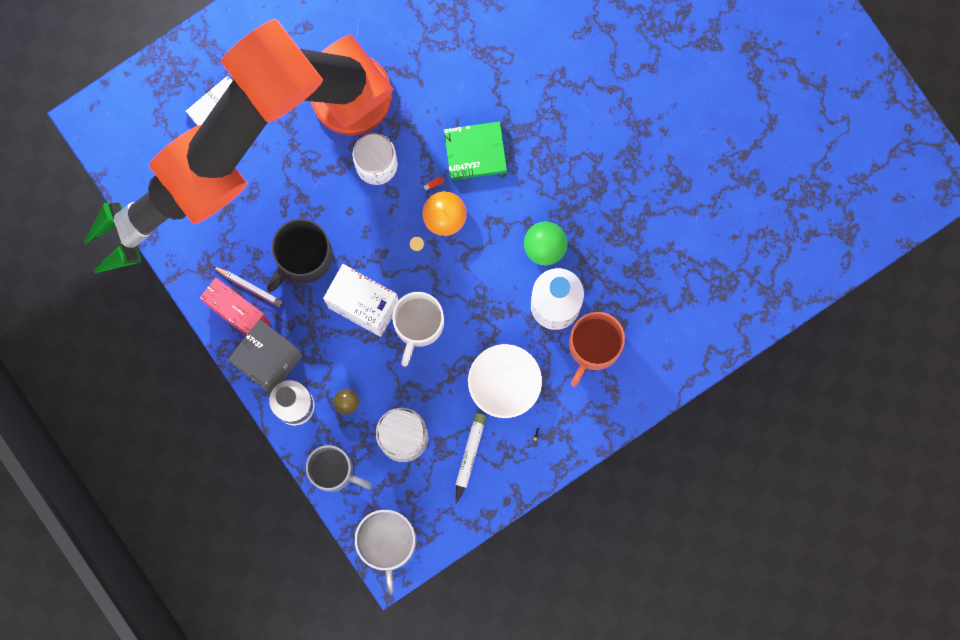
Q1. What's the depth of the box at pixel [475, 150] in this frame (feet)? A rough figure will do. Answer in JSON.
A1. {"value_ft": 17}

Q2. Measure the ball at pixel [346, 401] to the spot at [632, 626], straight line. Give it in feet. A rough figure will do. Answer in JSON.
A2. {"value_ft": 3}

Q3. How far are the mug at pixel [331, 469] and the spot at [527, 399] from each other (feet)? A rough figure will do. Answer in JSON.
A3. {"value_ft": 1}

Q4. Under 8 feet from the camera, the mug at pixel [331, 469]? Answer in JSON.
A4. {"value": false}

Q5. Give the depth of the spot at [561, 252] relative to the camera. Give it in feet. A rough figure will do. Answer in JSON.
A5. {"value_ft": 16}

